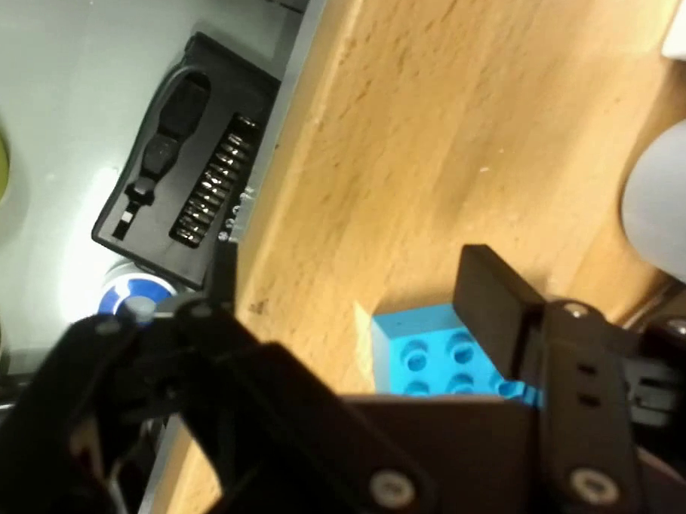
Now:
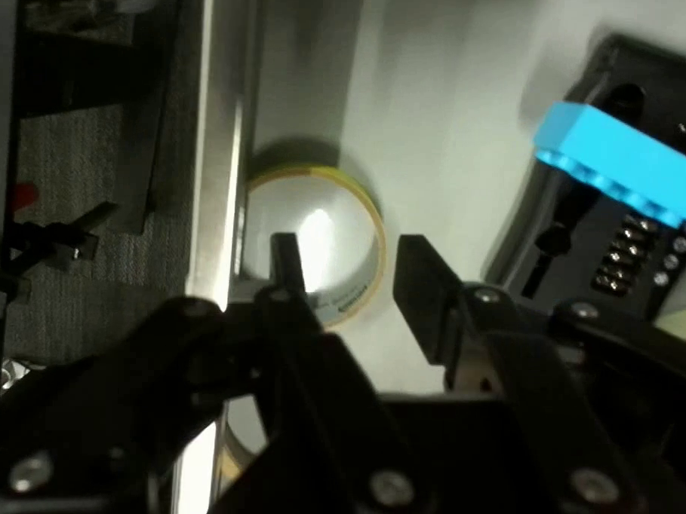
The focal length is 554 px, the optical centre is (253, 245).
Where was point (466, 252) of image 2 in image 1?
[84, 196]
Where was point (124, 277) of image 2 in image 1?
out of view
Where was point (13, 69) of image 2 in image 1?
out of view
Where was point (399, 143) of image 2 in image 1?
[28, 86]
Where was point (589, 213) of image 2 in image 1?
[170, 174]
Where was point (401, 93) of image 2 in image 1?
[31, 42]
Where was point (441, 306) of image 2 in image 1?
on the gripper
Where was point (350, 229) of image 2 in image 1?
out of view
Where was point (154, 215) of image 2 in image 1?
out of view
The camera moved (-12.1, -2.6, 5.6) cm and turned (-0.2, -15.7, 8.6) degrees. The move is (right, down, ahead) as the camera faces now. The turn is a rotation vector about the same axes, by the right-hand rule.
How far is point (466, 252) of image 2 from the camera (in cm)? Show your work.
Match in image 1: (84, 196)
Lens distortion: small
With the camera's turn undone = (84, 196) rotated by (0.2, 15.7, -8.6) degrees = (235, 210)
Parallax in x = 235 - 466 = -231 px
Pixels from centre = 235 - 253 = -18 px
Depth = (focal length * move right - pixels from centre * move ahead) / parallax = (554 * (-12.1) - (-18) * 5.6) / (-231) = (-6703.4 - (-100.8)) / (-231) = -6602.6 / (-231) = 28.6 cm
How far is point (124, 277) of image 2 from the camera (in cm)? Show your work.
Match in image 1: out of view, so can't triangulate
Estimated depth ~ 117.0 cm
